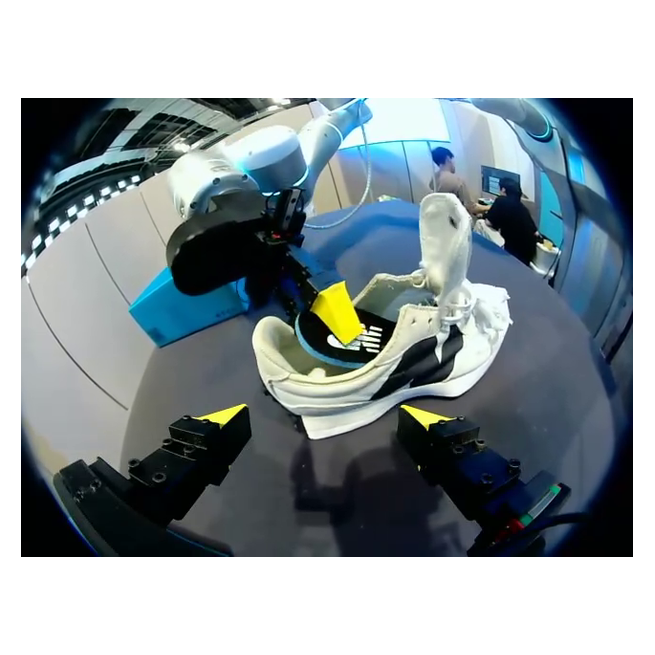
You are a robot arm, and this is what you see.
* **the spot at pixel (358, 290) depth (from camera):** 13in
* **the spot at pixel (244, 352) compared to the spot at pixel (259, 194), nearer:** the spot at pixel (259, 194)
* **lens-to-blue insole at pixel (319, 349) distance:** 6in
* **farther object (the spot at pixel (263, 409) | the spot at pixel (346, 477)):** the spot at pixel (263, 409)
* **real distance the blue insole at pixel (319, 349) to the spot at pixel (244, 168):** 9in
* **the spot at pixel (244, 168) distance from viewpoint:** 7in
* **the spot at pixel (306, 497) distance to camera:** 6in
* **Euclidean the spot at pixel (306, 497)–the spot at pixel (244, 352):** 9in
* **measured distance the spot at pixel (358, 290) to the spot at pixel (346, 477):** 11in
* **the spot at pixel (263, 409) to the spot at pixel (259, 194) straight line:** 9in
